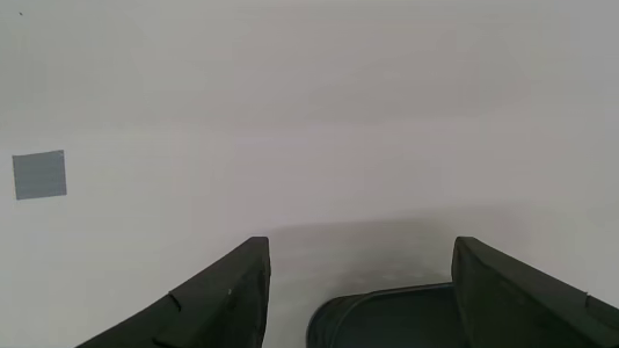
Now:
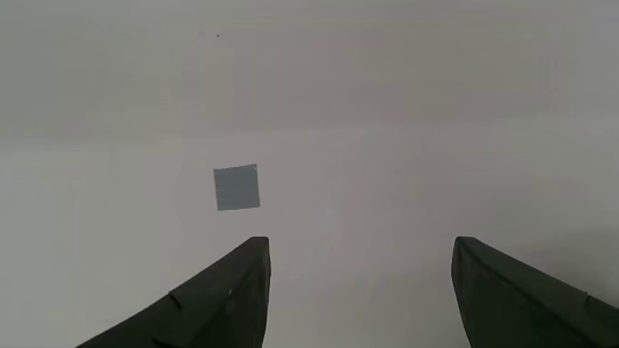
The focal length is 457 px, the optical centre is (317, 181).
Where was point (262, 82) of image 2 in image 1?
[70, 64]
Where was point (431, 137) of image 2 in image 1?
[255, 122]
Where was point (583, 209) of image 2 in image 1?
[408, 191]
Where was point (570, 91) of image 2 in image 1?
[396, 77]
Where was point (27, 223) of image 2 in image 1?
out of view
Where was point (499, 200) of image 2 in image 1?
[324, 183]
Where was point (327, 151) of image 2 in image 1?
[142, 136]
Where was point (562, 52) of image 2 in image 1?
[389, 40]
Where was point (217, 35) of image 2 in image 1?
[18, 13]
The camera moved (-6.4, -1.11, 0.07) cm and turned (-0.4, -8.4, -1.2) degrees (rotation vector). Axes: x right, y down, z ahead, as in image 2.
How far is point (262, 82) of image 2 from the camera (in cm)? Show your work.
Match in image 1: (70, 64)
Lens distortion: small
With the camera's turn undone = (70, 64) rotated by (0.4, 8.4, 1.2) degrees = (153, 64)
Disparity in x = 153 - 262 = -109 px
Pixels from centre = 153 - 317 = -164 px
Depth = (focal length * move right - pixels from centre * move ahead) / disparity = (457 * (-6.4) - (-164) * 0.07) / (-109) = (-2924.8 - (-11.48)) / (-109) = -2913.32 / (-109) = 26.7 cm
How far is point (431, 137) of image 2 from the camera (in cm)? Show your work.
Match in image 1: (255, 122)
Lens distortion: small
With the camera's turn undone = (255, 122) rotated by (0.4, 8.4, 1.2) degrees = (324, 119)
Disparity in x = 324 - 431 = -107 px
Pixels from centre = 324 - 317 = 7 px
Depth = (focal length * move right - pixels from centre * move ahead) / disparity = (457 * (-6.4) - 7 * 0.07) / (-107) = (-2924.8 - 0.49) / (-107) = -2925.29 / (-107) = 27.3 cm
